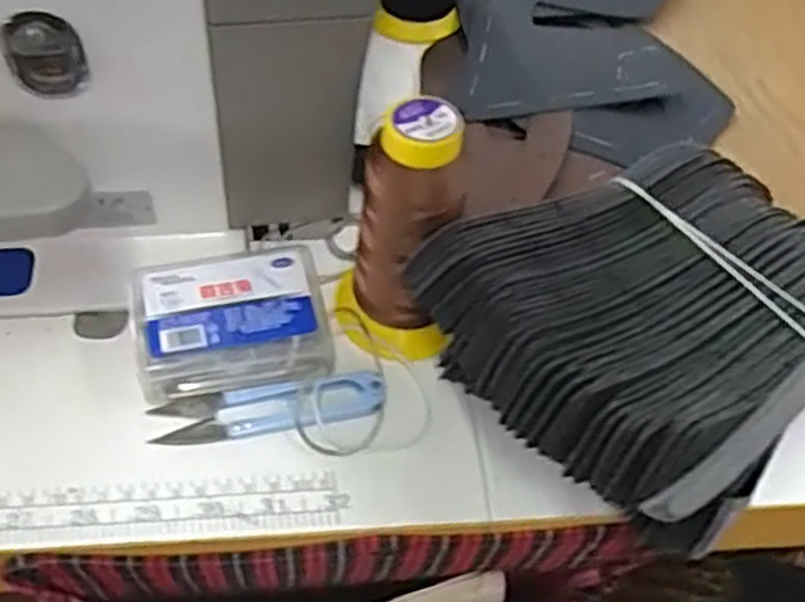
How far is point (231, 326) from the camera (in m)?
0.38
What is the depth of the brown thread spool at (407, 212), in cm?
37.3
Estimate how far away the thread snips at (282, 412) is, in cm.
38.0
